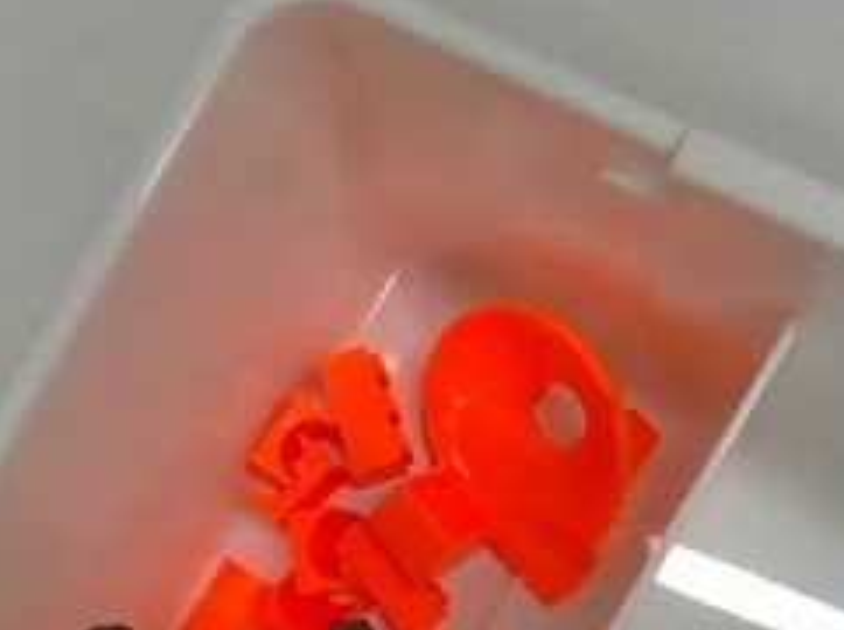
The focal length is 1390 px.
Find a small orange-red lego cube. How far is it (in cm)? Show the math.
Pixel: (355, 376)
Endpoints: (347, 348), (384, 476)
Size in pixels = sqrt((384 - 347)^2 + (476 - 348)^2) = 133 px
True size ≈ 2.5 cm
Distance from the camera = focal length * true size / size in pixels = 1390 * 2.5 / 133 = 26.1 cm
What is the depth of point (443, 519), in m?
0.256
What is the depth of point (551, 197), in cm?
21.2
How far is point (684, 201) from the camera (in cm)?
18.3
